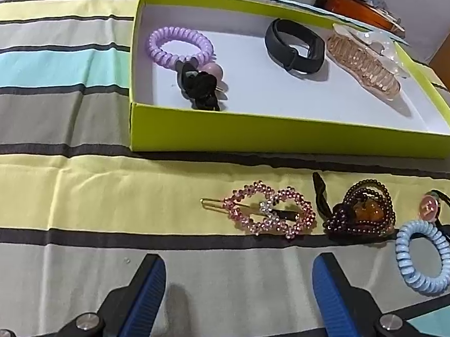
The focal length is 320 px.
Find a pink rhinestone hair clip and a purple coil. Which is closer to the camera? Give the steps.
Pink rhinestone hair clip: at (277, 222), depth ~ 16.1 cm
Purple coil: at (164, 35), depth ~ 22.8 cm
Depths: 16.1 < 22.8
Closer to the camera: pink rhinestone hair clip
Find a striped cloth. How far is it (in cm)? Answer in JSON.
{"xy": [13, 204], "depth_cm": 12.7}
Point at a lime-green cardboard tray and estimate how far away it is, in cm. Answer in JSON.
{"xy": [158, 128], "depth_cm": 15.3}
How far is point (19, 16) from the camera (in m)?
0.217
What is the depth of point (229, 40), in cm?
25.3
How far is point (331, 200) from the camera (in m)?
0.183
